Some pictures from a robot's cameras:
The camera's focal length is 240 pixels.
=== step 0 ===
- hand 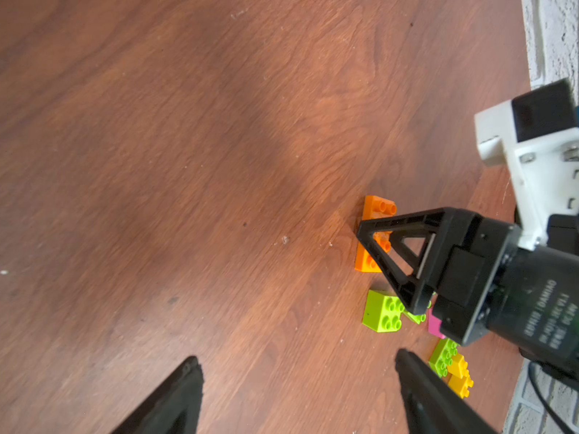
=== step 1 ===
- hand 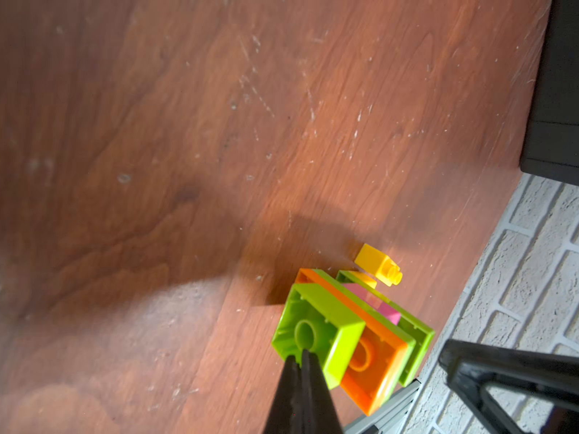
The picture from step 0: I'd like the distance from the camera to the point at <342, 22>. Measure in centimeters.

19.0cm.

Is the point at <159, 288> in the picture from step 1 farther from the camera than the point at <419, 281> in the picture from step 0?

Nope.

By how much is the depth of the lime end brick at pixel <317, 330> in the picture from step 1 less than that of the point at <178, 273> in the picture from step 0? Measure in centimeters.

4.7cm.

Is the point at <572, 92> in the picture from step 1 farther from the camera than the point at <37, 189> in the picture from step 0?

Yep.

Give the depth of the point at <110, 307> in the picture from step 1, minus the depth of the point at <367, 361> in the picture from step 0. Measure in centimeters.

-15.3cm.

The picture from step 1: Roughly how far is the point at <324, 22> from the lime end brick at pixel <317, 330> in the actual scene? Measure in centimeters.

11.4cm.

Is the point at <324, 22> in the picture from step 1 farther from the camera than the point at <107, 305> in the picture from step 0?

Nope.

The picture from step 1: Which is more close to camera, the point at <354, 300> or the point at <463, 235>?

The point at <354, 300>.

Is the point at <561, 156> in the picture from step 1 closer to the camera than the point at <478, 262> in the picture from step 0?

Nope.

